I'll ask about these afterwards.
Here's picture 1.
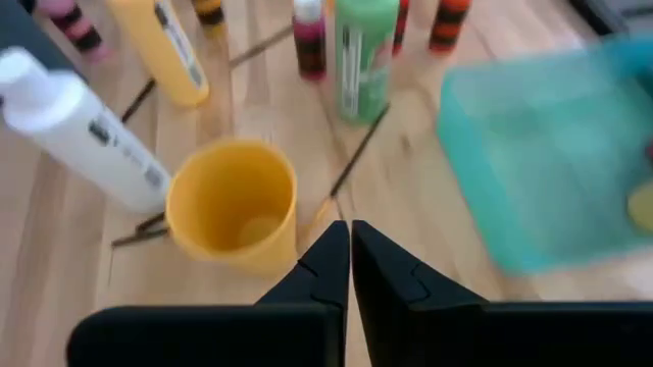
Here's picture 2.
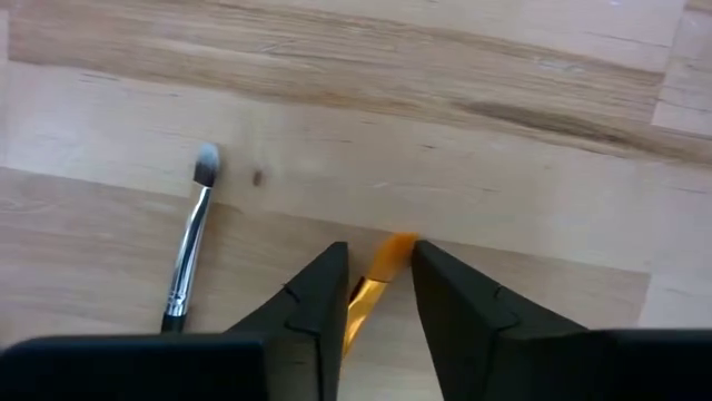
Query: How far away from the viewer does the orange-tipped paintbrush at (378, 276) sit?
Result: 10.6 cm.
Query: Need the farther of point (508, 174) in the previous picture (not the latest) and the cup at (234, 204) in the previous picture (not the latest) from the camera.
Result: Point (508, 174) in the previous picture (not the latest).
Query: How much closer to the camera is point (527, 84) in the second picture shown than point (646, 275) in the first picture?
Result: 17.6 cm.
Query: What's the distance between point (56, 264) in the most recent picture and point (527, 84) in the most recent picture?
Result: 14.4 cm.
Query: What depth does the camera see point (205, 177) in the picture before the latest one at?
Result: 23.1 cm.
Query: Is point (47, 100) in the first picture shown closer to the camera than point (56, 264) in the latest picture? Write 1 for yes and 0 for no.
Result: 0
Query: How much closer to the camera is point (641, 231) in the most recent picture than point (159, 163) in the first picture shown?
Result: 20.6 cm.
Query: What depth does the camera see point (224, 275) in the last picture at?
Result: 10.7 cm.
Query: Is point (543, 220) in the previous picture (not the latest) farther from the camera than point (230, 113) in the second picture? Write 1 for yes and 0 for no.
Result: 1
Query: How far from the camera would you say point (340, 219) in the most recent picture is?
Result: 10.3 cm.
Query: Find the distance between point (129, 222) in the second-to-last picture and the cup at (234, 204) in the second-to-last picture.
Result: 12.4 cm.
